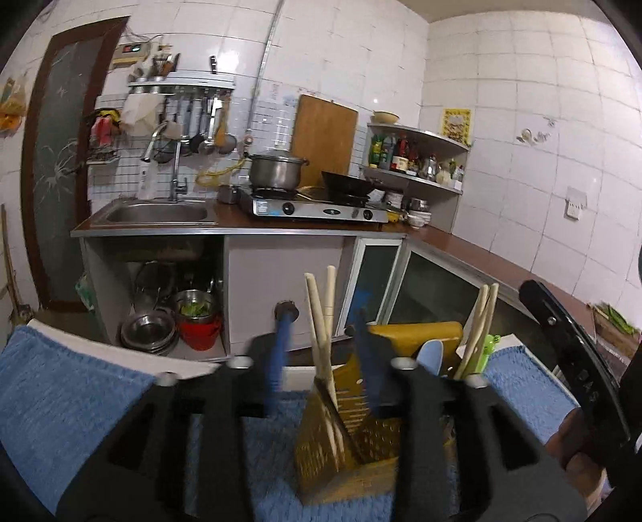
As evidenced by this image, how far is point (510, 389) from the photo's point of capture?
0.973 ft

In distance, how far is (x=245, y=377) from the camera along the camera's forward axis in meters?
0.073

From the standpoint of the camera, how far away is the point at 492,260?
111.5 cm

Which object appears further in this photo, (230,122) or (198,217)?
(230,122)

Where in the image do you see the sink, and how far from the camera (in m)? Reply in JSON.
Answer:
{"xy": [157, 215], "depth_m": 0.830}

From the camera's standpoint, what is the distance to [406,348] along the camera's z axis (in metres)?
0.165

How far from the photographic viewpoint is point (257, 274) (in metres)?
1.015

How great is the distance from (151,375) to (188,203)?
1.029 meters

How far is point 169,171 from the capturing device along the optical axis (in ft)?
3.553

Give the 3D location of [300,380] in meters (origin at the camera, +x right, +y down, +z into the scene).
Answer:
(-0.027, 0.163, 0.296)

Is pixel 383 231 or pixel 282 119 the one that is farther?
pixel 282 119

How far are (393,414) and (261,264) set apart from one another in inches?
38.70

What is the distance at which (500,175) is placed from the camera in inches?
48.26

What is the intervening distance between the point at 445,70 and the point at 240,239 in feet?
6.686

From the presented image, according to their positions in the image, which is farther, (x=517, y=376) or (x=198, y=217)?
(x=198, y=217)

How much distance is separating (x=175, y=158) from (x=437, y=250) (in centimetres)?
134.0

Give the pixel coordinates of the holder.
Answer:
(341, 450)

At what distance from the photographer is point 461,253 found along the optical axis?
1128 millimetres

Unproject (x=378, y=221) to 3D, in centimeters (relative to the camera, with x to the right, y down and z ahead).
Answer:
(29.6, -17.7, 123.7)

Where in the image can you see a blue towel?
(72,410)
